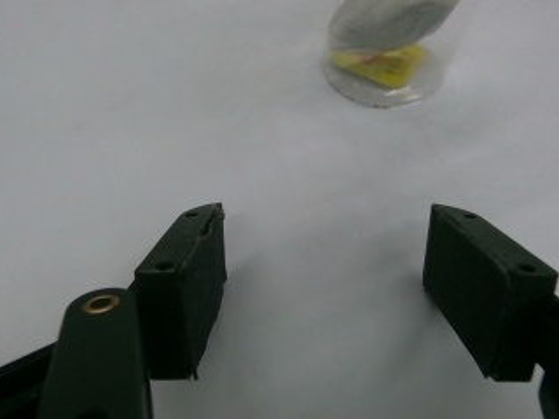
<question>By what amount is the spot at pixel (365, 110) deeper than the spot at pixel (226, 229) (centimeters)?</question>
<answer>About 2.6 centimeters.</answer>
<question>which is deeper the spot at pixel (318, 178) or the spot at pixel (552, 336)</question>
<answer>The spot at pixel (318, 178).</answer>
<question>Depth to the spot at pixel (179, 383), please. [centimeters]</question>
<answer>About 9.9 centimeters.</answer>
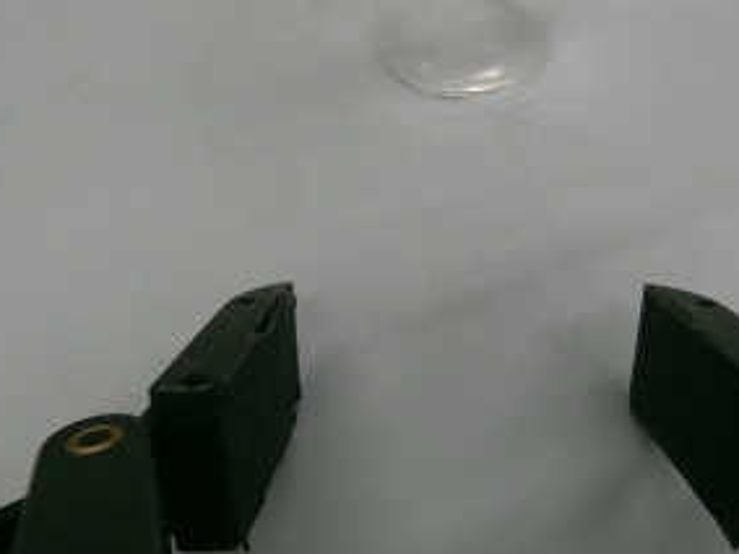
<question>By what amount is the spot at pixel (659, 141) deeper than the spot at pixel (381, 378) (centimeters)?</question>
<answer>About 2.7 centimeters.</answer>
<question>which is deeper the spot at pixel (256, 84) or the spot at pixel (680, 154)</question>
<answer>The spot at pixel (256, 84).</answer>
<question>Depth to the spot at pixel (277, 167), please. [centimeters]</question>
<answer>About 14.2 centimeters.</answer>
